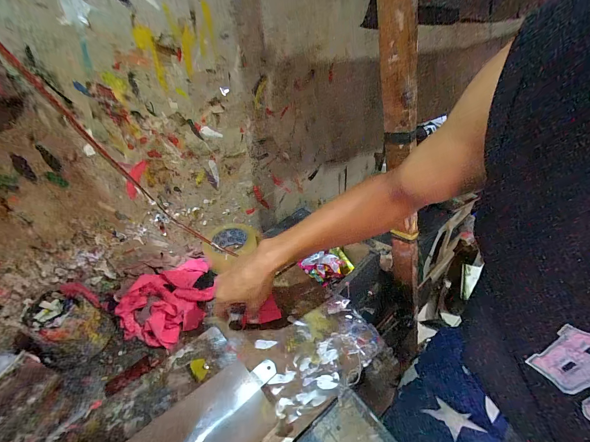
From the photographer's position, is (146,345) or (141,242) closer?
(146,345)

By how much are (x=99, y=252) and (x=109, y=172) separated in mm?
149

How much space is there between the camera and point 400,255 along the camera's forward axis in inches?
23.42

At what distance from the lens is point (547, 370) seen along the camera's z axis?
23.6cm

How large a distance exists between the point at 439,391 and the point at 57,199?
626 mm

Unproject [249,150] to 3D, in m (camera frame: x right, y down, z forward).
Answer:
(-0.096, -0.152, 0.575)

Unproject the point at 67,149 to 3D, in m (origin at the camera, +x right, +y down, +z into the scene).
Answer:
(-0.318, -0.100, 0.376)

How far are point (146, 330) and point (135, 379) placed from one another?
7.5cm

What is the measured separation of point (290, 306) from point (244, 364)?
119 mm

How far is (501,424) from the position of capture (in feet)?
1.118

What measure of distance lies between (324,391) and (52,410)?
37.9 cm

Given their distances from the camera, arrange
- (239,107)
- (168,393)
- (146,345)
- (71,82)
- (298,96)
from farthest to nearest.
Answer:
(298,96) → (239,107) → (146,345) → (168,393) → (71,82)

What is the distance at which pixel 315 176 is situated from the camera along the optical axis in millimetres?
764

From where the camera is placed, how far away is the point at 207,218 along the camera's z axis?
23.04 inches

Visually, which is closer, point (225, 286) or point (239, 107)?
point (225, 286)

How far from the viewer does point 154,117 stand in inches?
16.90

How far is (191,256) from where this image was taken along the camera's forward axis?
576 millimetres

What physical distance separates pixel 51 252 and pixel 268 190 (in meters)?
0.418

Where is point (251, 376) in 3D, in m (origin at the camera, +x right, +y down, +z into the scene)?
(-0.065, 0.234, 0.406)

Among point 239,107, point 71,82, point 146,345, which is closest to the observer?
point 71,82

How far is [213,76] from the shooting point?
45.2cm

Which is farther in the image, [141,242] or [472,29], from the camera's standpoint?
[141,242]

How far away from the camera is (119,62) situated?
37.0cm
